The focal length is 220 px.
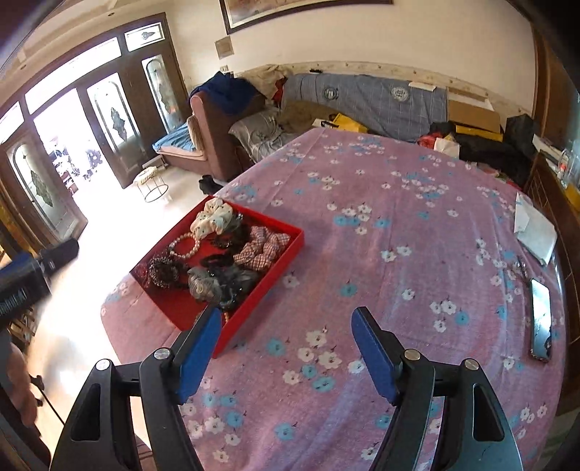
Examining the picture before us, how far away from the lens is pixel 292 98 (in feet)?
5.432

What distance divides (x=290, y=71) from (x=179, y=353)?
2425 mm

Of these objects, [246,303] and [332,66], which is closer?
[246,303]

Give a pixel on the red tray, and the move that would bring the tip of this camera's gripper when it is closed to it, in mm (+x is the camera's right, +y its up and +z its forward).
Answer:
[270, 275], offset (-24, 0, 186)

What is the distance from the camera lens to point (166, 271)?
33.9cm

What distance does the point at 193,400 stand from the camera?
0.225m

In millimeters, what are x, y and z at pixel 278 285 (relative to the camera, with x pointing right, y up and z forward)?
(-12, -53, 332)

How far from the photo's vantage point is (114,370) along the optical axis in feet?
0.201

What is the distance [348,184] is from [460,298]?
0.334 metres

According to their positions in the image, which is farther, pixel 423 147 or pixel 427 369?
pixel 423 147

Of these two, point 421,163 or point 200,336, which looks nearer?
point 200,336

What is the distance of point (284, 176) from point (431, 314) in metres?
0.441

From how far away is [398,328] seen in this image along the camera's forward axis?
257mm

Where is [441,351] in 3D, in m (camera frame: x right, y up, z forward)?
(0.206, -0.135, 0.220)

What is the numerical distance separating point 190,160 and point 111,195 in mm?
1782

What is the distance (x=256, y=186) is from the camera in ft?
1.682

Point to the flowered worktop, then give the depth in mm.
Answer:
(399, 236), 358 mm

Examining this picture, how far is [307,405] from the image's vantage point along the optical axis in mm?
212

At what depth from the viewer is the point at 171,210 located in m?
1.948
